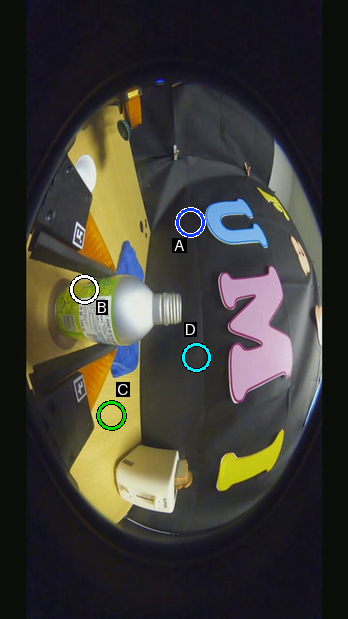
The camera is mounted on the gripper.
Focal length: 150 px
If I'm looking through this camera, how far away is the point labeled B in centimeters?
11.7 cm.
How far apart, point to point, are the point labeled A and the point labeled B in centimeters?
Looks like 59.0 cm.
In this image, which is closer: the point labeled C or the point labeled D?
The point labeled C, by the look of it.
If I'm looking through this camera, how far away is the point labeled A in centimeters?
53.2 cm from the camera.
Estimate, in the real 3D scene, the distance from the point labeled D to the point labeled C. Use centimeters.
Close to 27.9 cm.
